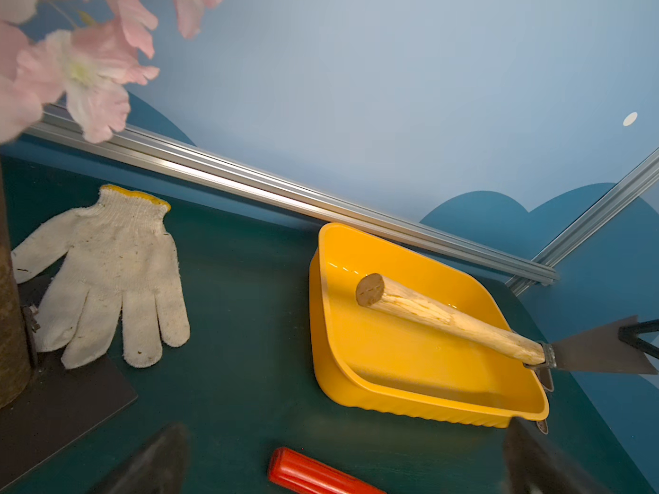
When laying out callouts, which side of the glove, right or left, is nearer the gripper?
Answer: right
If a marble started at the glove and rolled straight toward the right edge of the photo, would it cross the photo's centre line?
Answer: yes
